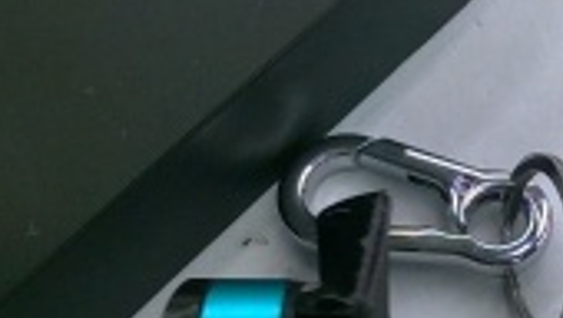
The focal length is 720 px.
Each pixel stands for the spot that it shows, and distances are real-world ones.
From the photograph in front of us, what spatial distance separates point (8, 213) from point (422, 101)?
0.267 ft

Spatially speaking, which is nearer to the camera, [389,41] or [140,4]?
[389,41]

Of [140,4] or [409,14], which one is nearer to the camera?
[409,14]

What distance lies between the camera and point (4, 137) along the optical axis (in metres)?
0.16

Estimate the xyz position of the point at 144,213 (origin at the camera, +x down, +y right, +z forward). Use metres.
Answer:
(0.009, -0.020, 0.115)

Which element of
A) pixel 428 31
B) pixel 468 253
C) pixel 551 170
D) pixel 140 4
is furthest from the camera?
pixel 140 4

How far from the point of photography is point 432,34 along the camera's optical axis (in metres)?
0.14

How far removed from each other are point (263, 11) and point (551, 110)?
0.207 ft

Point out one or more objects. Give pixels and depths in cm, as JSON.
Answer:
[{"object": "black oval tray", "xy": [51, 84], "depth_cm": 15.9}]

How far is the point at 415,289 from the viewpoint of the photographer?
0.12 metres

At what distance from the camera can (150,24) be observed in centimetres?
16.1

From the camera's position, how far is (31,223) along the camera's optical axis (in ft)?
0.48

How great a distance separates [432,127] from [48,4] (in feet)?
0.29

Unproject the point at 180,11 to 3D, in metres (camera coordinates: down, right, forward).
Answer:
(-0.031, -0.020, 0.161)

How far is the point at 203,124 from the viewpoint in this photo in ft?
0.37

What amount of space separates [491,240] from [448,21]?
4.8 centimetres

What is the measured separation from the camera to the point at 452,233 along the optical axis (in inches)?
4.74

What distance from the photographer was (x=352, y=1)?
0.12 meters
